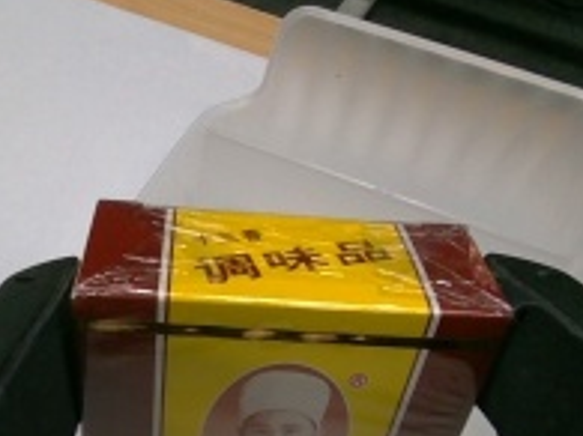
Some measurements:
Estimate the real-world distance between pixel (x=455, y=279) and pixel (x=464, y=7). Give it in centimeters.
Around 180.2cm
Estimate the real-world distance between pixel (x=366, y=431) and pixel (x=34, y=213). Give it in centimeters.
Around 21.5cm
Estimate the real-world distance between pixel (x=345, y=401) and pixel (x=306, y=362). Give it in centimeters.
Around 0.9cm
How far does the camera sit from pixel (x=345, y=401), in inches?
Around 3.5in
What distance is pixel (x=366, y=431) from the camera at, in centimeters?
Around 9.2cm
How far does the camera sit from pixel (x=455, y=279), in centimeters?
Around 9.0cm
